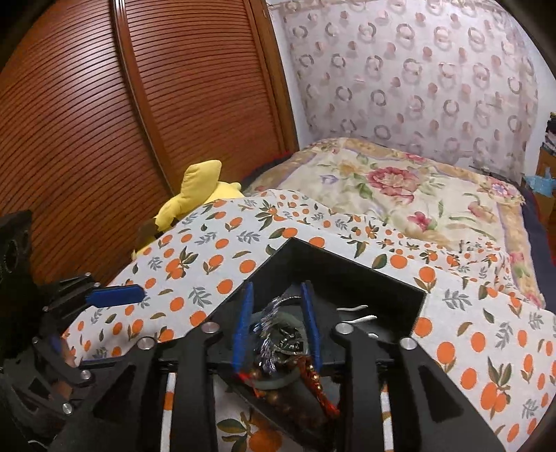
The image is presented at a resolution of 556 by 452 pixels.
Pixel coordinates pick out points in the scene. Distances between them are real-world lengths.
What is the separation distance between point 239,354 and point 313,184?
88.0cm

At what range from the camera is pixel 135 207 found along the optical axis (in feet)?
2.270

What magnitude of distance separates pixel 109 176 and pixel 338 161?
3.403 feet

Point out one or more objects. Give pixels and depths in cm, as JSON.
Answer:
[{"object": "wooden slatted door", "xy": [139, 122], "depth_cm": 59.5}, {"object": "box", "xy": [348, 275], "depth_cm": 16.5}]

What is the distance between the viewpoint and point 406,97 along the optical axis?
48.86 inches

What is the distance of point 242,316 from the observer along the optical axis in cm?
9.0

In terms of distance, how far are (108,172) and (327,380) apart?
2.746ft

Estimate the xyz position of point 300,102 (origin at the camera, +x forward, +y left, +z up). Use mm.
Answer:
(1867, -240, 1337)

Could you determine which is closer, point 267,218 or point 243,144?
point 267,218

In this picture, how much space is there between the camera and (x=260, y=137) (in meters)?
1.064

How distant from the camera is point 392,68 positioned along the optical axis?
3.735ft

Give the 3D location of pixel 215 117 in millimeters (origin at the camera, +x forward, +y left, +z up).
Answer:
(814, 268, 514)

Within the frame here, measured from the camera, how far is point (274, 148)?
1.175 m

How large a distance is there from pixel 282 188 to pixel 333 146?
1.683 ft

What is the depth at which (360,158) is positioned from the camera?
1046mm

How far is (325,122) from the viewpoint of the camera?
187.2 centimetres

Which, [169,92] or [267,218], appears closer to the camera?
[267,218]

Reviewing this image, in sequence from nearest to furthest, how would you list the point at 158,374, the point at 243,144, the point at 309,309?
the point at 158,374 < the point at 309,309 < the point at 243,144
